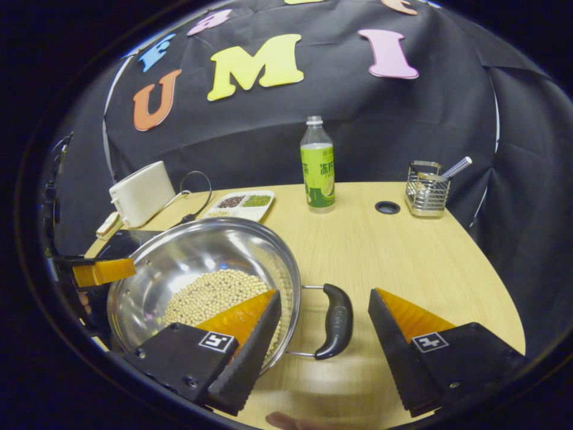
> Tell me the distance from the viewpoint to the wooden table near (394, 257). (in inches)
9.6 inches
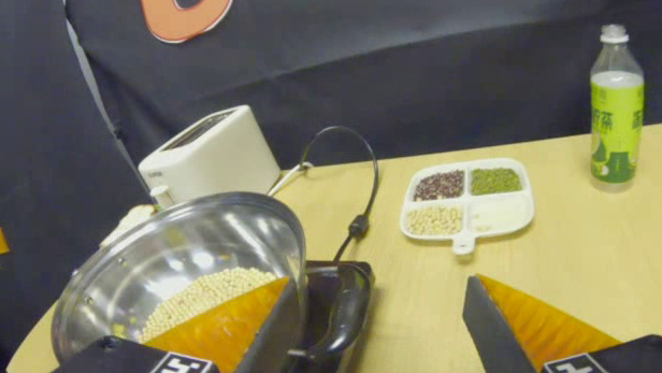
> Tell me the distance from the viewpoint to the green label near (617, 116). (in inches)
10.3 inches
